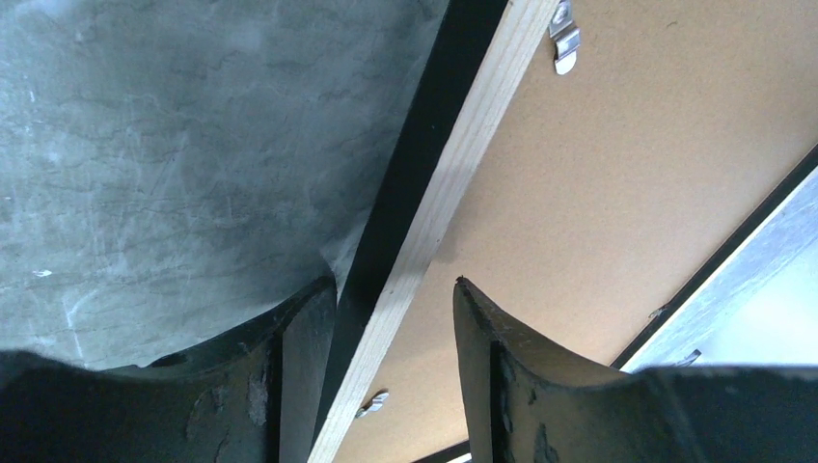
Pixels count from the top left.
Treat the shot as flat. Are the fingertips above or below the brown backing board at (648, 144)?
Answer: Below.
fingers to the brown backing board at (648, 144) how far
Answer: 12.7cm.
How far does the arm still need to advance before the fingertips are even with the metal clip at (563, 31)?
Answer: 3.7cm.
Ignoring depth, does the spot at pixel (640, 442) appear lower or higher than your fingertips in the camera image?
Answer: Lower.
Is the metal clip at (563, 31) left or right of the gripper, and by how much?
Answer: Right 5.0cm.
